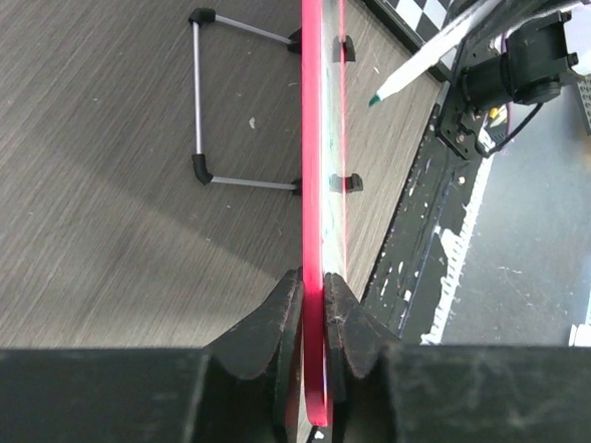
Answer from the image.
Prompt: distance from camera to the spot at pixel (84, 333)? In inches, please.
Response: 12.4 inches.

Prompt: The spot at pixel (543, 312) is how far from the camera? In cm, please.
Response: 64.0 centimetres.

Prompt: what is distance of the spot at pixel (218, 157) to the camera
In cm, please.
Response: 38.3 centimetres.

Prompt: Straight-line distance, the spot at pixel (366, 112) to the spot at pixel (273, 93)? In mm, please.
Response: 121 millimetres.

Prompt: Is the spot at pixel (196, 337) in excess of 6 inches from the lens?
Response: Yes.

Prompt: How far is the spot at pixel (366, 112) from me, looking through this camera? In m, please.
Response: 0.486 metres.

